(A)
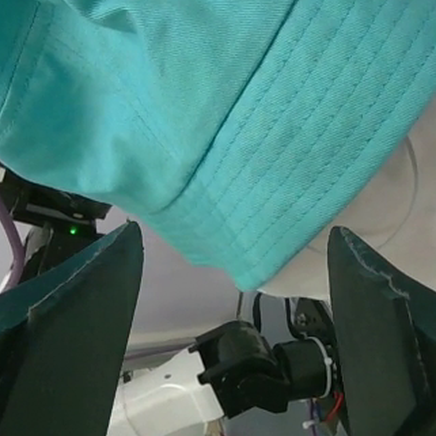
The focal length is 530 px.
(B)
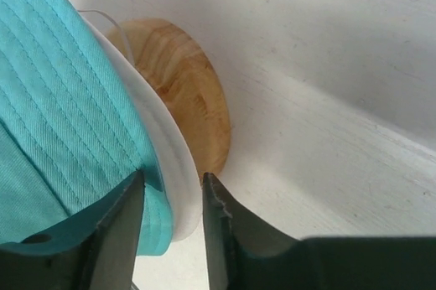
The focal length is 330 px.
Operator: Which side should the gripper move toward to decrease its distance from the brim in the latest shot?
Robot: left
